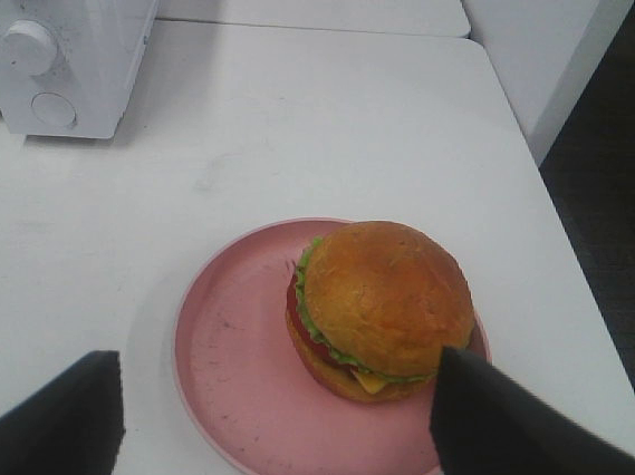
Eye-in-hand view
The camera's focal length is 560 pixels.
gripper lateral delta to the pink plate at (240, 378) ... 2.1 cm to the left
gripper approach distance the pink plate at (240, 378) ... 22.1 cm
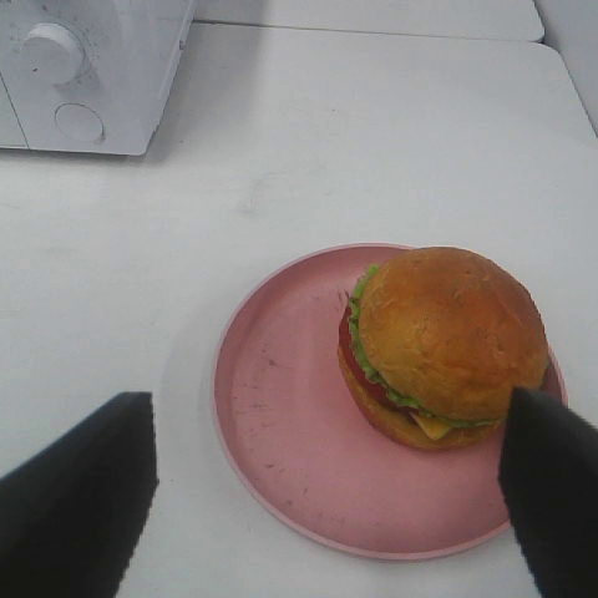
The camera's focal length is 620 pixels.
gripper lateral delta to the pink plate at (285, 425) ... 2.2 cm to the left
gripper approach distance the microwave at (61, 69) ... 35.5 cm
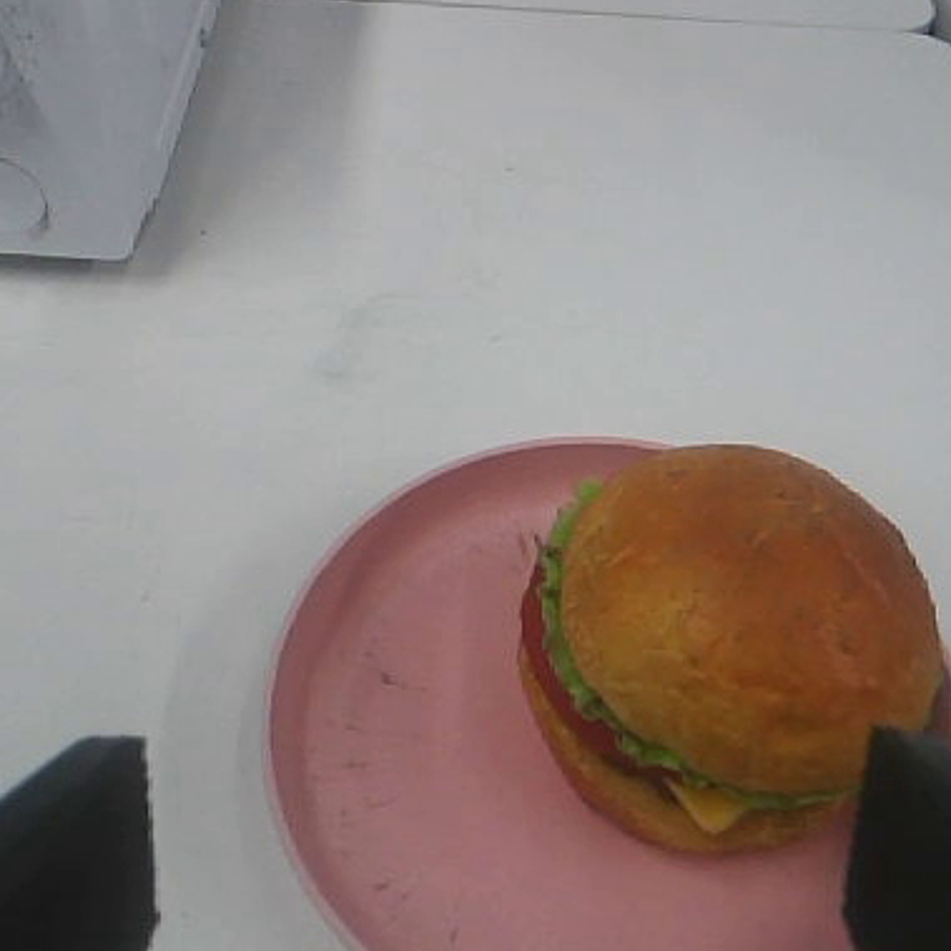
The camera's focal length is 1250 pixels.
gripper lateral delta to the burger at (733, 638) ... 6.0 cm to the right
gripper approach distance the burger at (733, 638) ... 17.4 cm
